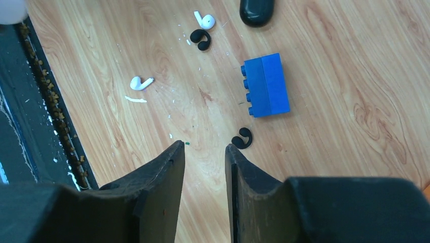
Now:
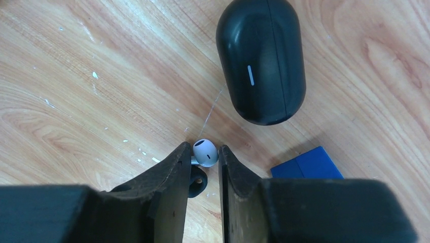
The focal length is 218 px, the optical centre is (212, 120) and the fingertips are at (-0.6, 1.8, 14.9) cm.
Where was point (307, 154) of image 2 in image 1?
[268, 57]
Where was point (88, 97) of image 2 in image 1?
out of view
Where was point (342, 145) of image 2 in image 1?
[288, 63]
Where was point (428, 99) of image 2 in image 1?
[334, 47]
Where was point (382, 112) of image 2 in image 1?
[311, 48]
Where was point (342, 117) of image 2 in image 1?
[290, 44]
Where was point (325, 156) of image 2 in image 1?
[279, 63]
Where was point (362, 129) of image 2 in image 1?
[300, 55]
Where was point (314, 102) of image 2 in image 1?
[278, 32]
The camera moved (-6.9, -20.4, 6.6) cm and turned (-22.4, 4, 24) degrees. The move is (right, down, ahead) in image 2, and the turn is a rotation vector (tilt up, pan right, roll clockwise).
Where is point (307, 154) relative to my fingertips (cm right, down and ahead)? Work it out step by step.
Same point in image 1: (268, 57)
Lens distortion: small
With the camera's turn undone = (268, 57) rotated by (22.4, -4, -24) degrees = (206, -70)
Disparity in y = -70 - 154 = -224 px
Pixels from centre = -70 - 120 = -190 px
Depth = (focal length * move down - pixels from centre * move ahead) / disparity = (218 * (-20.4) - (-190) * 6.6) / (-224) = (-4447.2 - (-1254)) / (-224) = -3193.2 / (-224) = 14.3 cm
Right of the camera = (x - centre x) * depth / focal length = (307 - 212) * 14.3 / 218 = 6.2 cm
Down from the camera = (y - centre y) * depth / focal length = (154 - 120) * 14.3 / 218 = 2.2 cm
From the fingertips = (right, down, depth) - fingertips = (6.2, 2.2, 14.3) - (-0.6, 1.8, 14.9) = (6.8, 0.4, -0.6) cm
Would the fingertips close on that exact spot? no
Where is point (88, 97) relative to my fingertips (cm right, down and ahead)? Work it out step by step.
Same point in image 1: out of view, so can't triangulate
Estimated depth ≈ 13.6 cm
Right of the camera = (x - centre x) * depth / focal length = (88 - 212) * 13.6 / 218 = -7.7 cm
Down from the camera = (y - centre y) * depth / focal length = (97 - 120) * 13.6 / 218 = -1.4 cm
From the fingertips = (right, down, depth) - fingertips = (-7.7, -1.4, 13.6) - (-0.6, 1.8, 14.9) = (-7.1, -3.2, -1.3) cm
Would the fingertips close on that exact spot? no
